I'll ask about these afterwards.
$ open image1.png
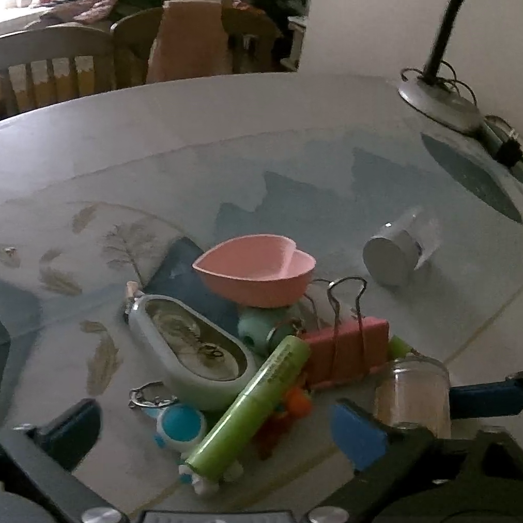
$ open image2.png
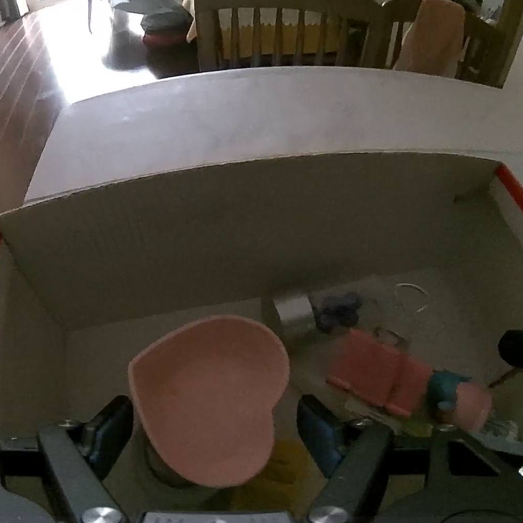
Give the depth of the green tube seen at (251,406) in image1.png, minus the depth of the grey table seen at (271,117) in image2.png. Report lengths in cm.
-18.3 centimeters
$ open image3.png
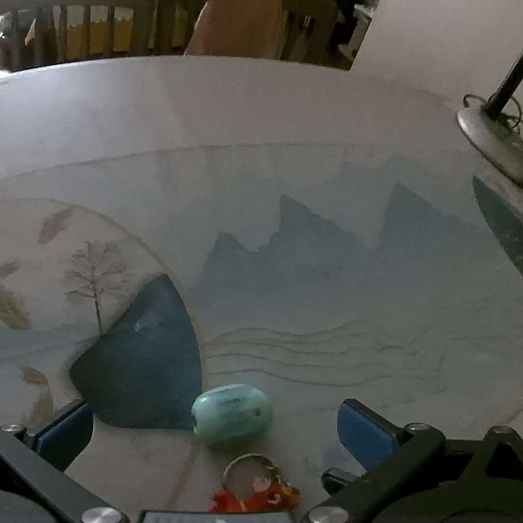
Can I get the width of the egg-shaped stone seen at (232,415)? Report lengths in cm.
3.8 centimeters
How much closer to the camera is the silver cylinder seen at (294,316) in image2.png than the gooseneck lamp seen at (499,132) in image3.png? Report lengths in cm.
22.8 centimeters
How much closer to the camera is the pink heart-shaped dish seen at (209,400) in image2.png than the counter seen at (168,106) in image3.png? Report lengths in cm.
16.4 centimeters
